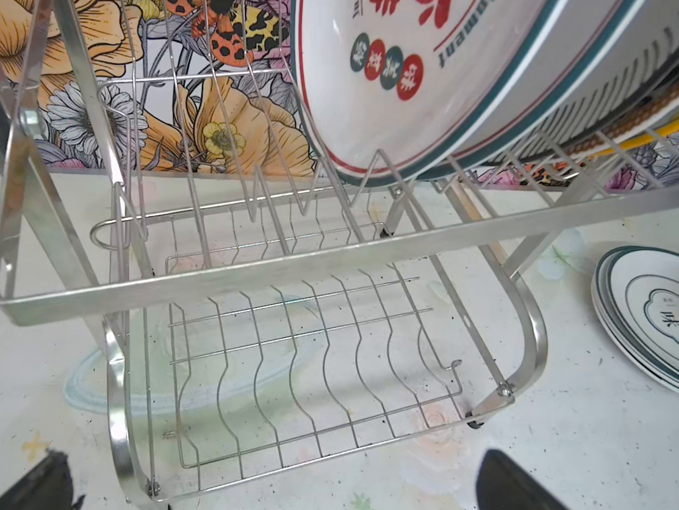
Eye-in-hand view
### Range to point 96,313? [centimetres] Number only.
9.9

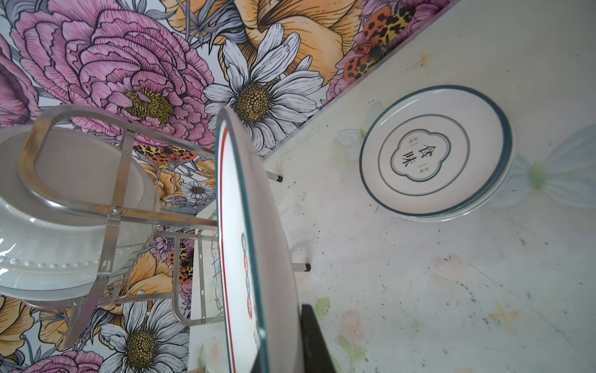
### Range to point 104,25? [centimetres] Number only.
33.3

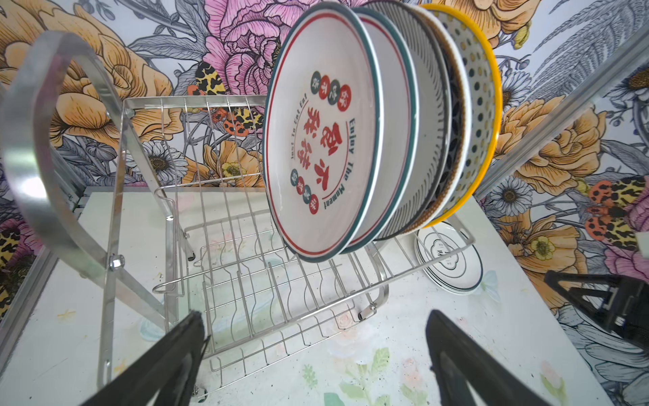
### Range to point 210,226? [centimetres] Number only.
53.3

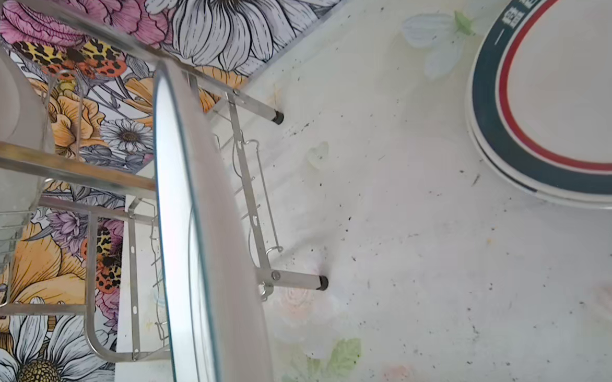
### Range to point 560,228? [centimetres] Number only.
28.2

